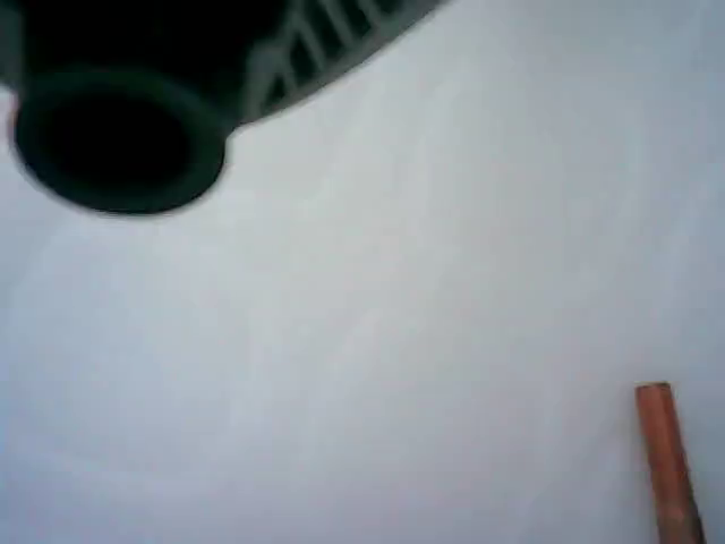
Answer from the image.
Input: please estimate depth for point (423, 314)
A. 272 mm
B. 169 mm
Output: A
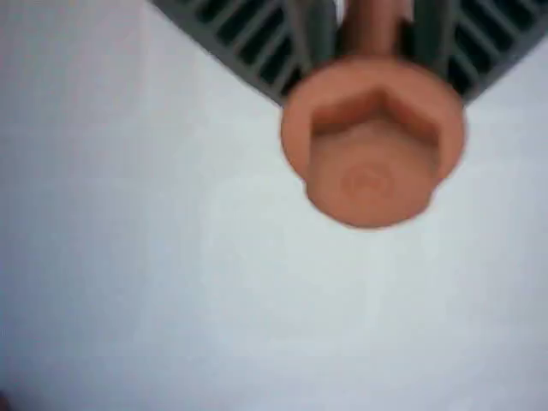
Input: please estimate depth for point (76, 235)
A. 277 mm
B. 168 mm
Output: A
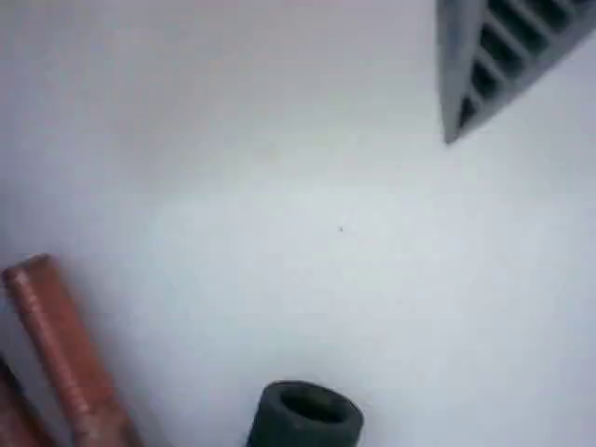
Input: please estimate depth for point (179, 424)
A. 103 mm
B. 322 mm
C. 150 mm
D. 220 mm
Output: C
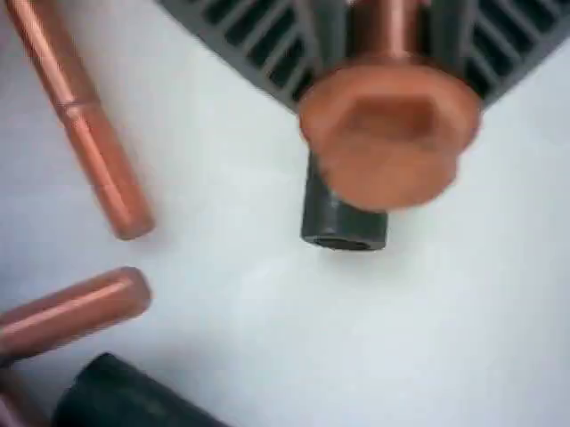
Input: please estimate depth for point (179, 193)
A. 115 mm
B. 196 mm
C. 67 mm
D. 334 mm
Output: B
